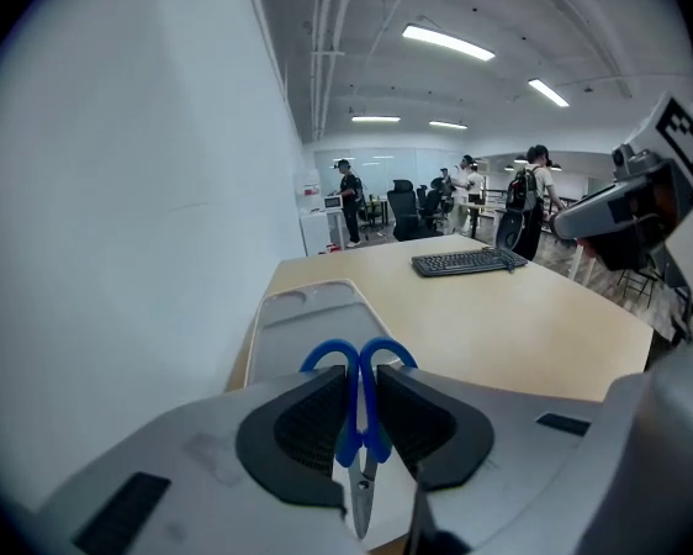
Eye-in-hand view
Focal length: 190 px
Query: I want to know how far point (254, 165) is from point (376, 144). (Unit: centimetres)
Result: Approximately 518 centimetres.
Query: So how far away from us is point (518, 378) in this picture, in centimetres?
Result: Approximately 21 centimetres.
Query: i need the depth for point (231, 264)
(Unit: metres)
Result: Approximately 0.42 metres.
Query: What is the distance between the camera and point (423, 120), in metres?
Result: Approximately 4.09 metres.
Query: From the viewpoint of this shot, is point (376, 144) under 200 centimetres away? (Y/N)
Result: N.
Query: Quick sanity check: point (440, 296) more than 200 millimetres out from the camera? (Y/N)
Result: Y.
